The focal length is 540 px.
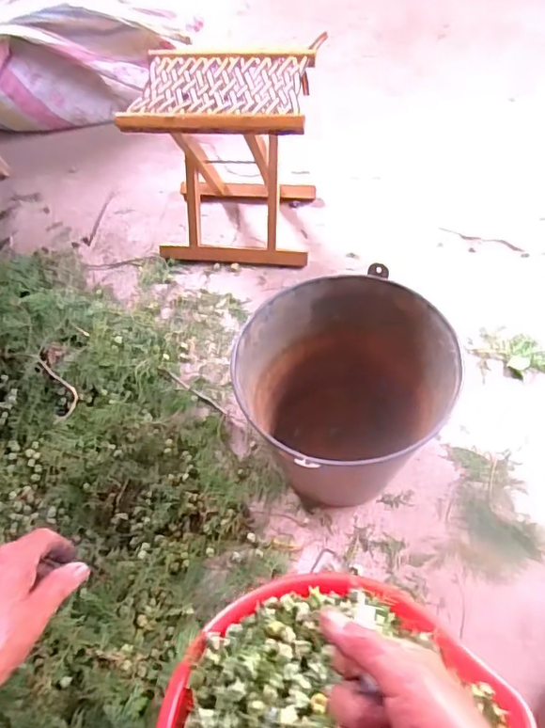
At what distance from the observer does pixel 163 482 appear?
0.872 m

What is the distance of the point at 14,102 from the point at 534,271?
4.417 ft

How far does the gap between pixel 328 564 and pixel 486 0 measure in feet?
6.376

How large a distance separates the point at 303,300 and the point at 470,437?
1.223 feet

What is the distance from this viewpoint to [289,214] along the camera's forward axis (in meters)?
1.223

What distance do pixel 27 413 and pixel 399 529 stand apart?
2.132ft

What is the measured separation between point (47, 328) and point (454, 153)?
1145mm

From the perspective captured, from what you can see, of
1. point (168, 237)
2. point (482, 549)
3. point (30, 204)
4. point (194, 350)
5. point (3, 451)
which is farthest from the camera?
point (30, 204)

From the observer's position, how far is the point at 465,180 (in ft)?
4.616

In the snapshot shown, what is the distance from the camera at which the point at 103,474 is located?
0.875 metres

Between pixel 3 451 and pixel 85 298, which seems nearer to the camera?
pixel 3 451

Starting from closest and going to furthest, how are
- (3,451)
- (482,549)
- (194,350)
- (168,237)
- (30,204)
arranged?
(482,549) → (3,451) → (194,350) → (168,237) → (30,204)

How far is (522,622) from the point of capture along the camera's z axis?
0.749 meters

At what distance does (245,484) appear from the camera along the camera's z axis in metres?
0.880

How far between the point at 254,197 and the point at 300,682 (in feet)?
3.604

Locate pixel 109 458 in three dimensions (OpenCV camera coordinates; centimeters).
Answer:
(-26.9, 15.6, 89.1)

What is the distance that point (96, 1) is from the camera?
141.4 centimetres

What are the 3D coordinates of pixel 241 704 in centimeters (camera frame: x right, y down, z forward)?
(-2.5, 27.6, 43.9)

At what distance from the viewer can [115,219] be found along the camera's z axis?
1303 mm

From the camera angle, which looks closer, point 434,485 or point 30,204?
point 434,485

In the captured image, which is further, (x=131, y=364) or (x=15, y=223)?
(x=15, y=223)

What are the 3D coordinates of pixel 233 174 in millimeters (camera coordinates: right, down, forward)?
(-97, -469, 1341)

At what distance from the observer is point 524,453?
88.0cm
